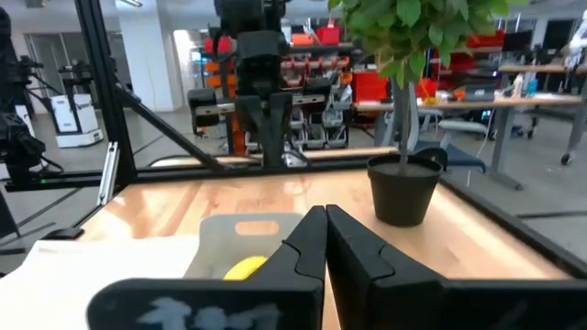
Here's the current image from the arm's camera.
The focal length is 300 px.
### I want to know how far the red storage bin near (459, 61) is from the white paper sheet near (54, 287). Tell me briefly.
174.4 inches or so.

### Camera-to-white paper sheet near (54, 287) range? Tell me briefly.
Around 14.0 inches.

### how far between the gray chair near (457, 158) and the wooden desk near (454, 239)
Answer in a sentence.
The distance is about 64.7 inches.

